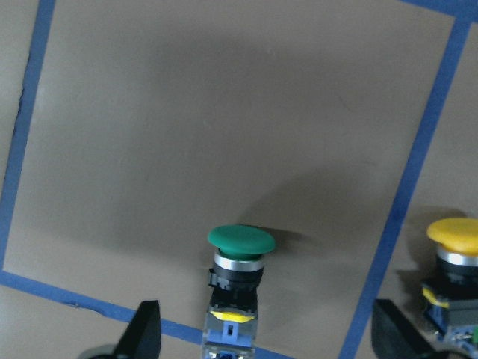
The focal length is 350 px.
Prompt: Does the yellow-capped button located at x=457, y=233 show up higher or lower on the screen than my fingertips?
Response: Higher

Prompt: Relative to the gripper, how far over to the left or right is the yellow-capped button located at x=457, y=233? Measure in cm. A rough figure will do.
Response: 11 cm right

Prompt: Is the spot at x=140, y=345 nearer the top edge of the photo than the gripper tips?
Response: No

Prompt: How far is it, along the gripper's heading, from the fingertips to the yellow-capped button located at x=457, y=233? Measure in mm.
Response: Approx. 32 mm

